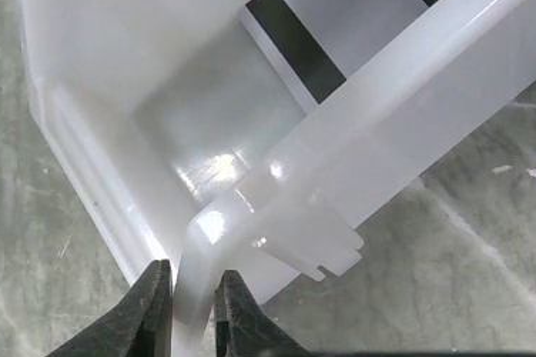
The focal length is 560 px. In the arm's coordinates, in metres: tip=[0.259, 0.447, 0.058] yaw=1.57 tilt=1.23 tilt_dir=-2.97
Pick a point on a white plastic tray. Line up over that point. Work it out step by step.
White plastic tray: at (191, 156)
Where the gripper would land: (266, 296)
Offset right in the image ≈ -0.029 m
Offset up in the image ≈ 0.055 m
Image right, in the arm's axes = (cos(yaw), sin(yaw)) = (cos(1.57), sin(1.57)) = (0.001, 1.000)
Image up, in the arm's axes = (-sin(yaw), cos(yaw)) = (-1.000, 0.001)
Move = offset right × image right + offset up × image up = -0.029 × (0.001, 1.000) + 0.055 × (-1.000, 0.001) = (-0.055, -0.029) m
Target = tip + move = (0.259, 0.447) + (-0.055, -0.029) = (0.204, 0.418) m
Distance to move = √((-0.055)² + (-0.029)²) = 0.062 m
Lined up already (within 0.02 m)? 0.062 ≥ 0.02, so no
